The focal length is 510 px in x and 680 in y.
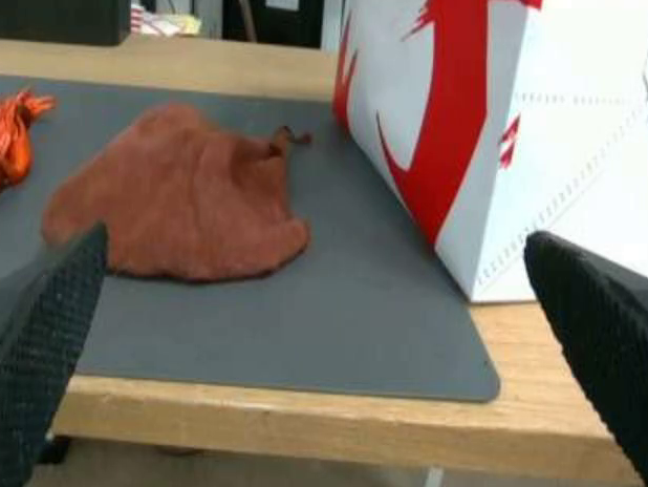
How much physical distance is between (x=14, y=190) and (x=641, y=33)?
39.9cm

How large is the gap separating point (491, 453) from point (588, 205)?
0.431ft

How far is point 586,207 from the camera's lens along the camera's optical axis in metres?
0.309

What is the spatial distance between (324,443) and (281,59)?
602 mm

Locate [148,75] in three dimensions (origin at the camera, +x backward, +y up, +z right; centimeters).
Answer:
(-62.0, 16.0, -22.3)

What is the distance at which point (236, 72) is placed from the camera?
67.7 centimetres

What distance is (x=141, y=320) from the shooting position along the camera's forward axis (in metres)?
0.264

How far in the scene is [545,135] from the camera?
28.6 cm

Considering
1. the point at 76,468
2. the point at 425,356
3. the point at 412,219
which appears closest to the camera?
the point at 425,356

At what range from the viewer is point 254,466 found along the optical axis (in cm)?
117.5

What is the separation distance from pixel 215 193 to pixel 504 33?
177 mm

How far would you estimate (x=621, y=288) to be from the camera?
100 millimetres

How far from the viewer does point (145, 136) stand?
0.353 meters

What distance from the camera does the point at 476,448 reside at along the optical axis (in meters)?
0.248

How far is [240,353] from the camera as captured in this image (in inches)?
10.14

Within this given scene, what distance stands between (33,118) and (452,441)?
0.402 metres

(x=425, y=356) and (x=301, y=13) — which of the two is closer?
(x=425, y=356)

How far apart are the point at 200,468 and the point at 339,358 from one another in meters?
0.988

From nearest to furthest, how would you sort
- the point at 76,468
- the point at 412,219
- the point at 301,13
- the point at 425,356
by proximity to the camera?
the point at 425,356
the point at 412,219
the point at 76,468
the point at 301,13

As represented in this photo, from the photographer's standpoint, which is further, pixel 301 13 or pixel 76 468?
pixel 301 13

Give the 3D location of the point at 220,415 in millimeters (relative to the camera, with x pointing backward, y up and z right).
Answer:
(-233, -59, -48)

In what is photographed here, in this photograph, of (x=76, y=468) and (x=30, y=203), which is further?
(x=76, y=468)

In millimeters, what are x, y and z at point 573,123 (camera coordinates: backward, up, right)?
(-286, 49, 133)
